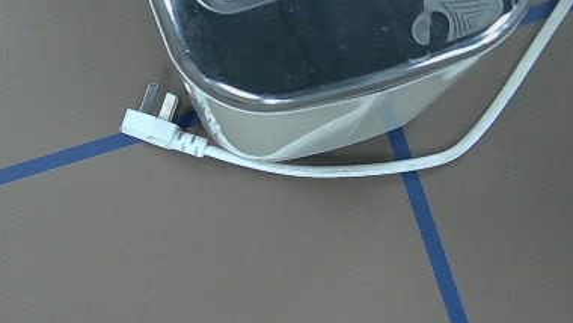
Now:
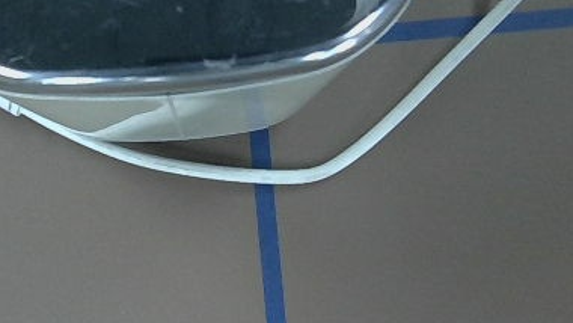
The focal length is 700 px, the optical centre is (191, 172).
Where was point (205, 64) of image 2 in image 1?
[410, 61]
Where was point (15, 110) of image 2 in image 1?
[201, 152]
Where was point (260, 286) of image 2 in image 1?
[426, 255]
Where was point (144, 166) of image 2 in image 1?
[309, 176]
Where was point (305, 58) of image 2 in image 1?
[477, 44]
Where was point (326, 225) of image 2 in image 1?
[469, 194]
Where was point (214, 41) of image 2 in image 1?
[413, 45]
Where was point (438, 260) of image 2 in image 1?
[570, 204]
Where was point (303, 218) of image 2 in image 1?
[449, 192]
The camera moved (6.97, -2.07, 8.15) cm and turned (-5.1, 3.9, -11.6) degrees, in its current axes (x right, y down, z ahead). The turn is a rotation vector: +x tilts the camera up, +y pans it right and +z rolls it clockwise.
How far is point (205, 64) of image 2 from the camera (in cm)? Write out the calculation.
Same point in image 1: (410, 61)
Lens distortion: small
Corrected for the turn = (410, 61) rotated by (5.1, -3.9, 11.6) degrees = (386, 41)
Disparity in x = 386 - 205 = 181 px
Pixels from centre = 386 - 191 = 195 px
Depth = (focal length * move right - pixels from centre * move ahead) / disparity = (700 * 6.97 - 195 * 8.15) / 181 = (4879 - 1589.25) / 181 = 3289.75 / 181 = 18.2 cm
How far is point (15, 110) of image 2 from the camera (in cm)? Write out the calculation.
Same point in image 1: (201, 152)
Lens distortion: small
Corrected for the turn = (201, 152) rotated by (5.1, -3.9, 11.6) degrees = (164, 87)
Disparity in x = 164 - 15 = 149 px
Pixels from centre = 164 - 191 = -27 px
Depth = (focal length * move right - pixels from centre * move ahead) / disparity = (700 * 6.97 - (-27) * 8.15) / 149 = (4879 - (-220.05)) / 149 = 5099.05 / 149 = 34.2 cm
